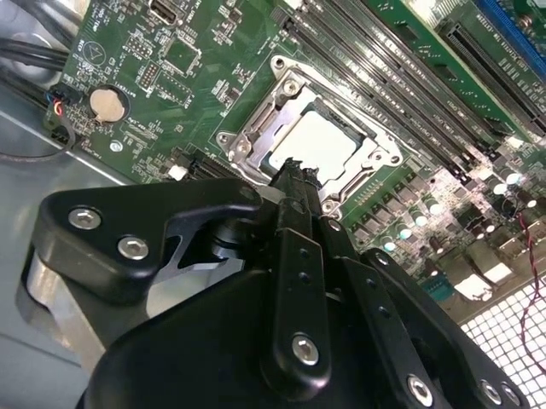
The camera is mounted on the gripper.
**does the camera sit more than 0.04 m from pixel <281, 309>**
yep

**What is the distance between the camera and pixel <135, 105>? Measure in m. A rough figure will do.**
0.20 m

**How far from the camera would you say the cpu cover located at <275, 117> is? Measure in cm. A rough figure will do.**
20 cm

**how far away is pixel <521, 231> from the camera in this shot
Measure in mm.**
225 mm

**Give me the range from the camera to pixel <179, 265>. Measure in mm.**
99 mm

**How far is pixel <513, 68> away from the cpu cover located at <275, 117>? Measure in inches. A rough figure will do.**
5 in

